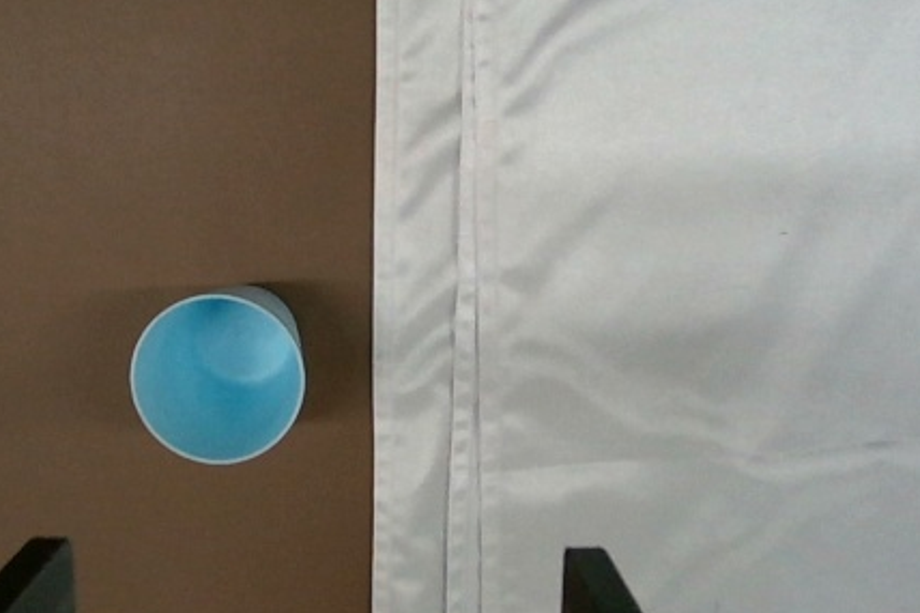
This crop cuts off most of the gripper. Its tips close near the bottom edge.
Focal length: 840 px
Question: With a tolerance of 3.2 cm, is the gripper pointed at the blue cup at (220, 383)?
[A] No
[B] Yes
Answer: A

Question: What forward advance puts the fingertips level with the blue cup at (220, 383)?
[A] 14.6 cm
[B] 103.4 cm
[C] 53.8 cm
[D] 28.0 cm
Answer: D

